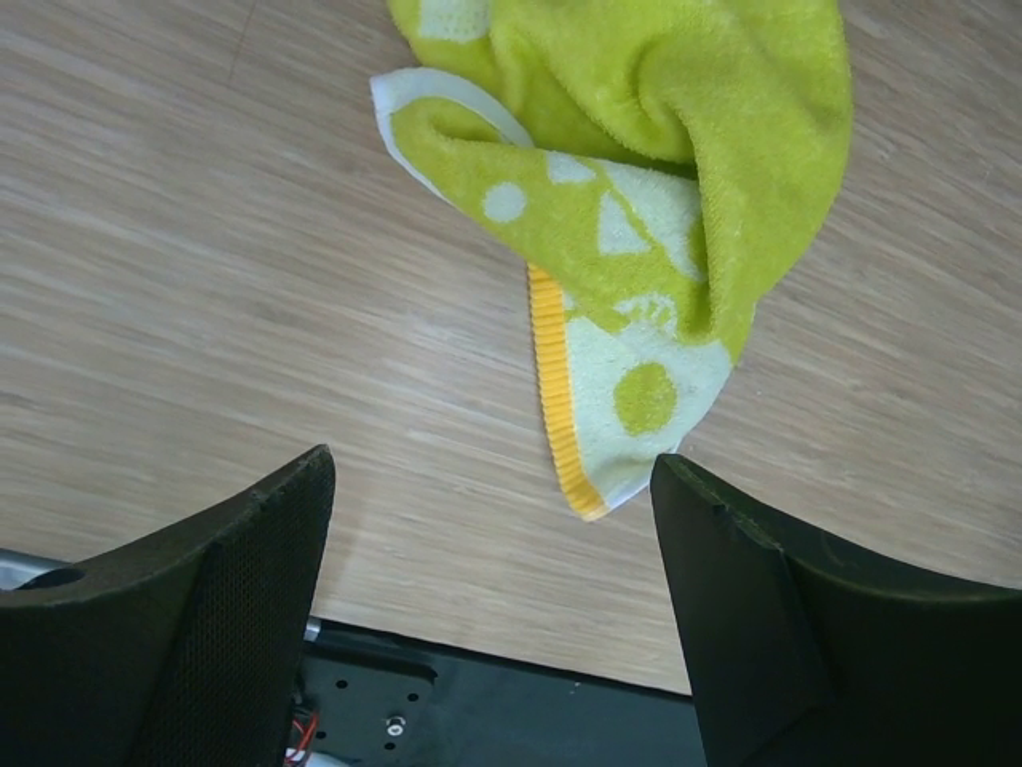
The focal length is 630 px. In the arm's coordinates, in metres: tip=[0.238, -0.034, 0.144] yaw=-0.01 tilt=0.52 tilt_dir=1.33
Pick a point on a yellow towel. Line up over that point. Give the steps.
Yellow towel: pixel (650, 147)
Going straight down, the gripper lands at: (459, 318)
Gap right in the image ≈ 0.071 m
Gap up in the image ≈ 0.070 m
Image right, in the arm's axes = (cos(yaw), sin(yaw)) = (cos(-0.01), sin(-0.01)) = (1.000, -0.010)
Image up, in the arm's axes = (-sin(yaw), cos(yaw)) = (0.010, 1.000)
Move = gap right · image right + gap up · image up = 0.071 · (1.000, -0.010) + 0.070 · (0.010, 1.000) = (0.072, 0.069) m
Goal = tip + move = (0.238, -0.034) + (0.072, 0.069) = (0.310, 0.035) m
Distance to move = √(0.072² + 0.069²) = 0.100 m
Already lined up (within 0.02 m)? 0.100 ≥ 0.02, so no
